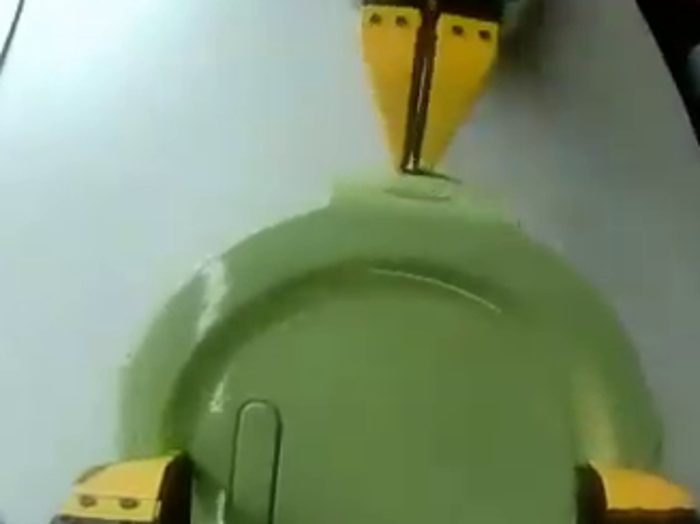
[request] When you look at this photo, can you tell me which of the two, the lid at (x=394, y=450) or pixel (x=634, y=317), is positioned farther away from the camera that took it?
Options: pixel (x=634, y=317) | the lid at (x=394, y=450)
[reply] pixel (x=634, y=317)
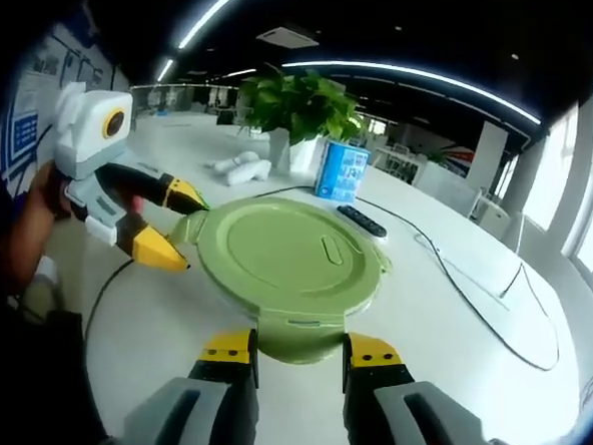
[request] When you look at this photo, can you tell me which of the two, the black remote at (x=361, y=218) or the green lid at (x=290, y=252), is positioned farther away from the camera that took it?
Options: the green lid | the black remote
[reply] the black remote
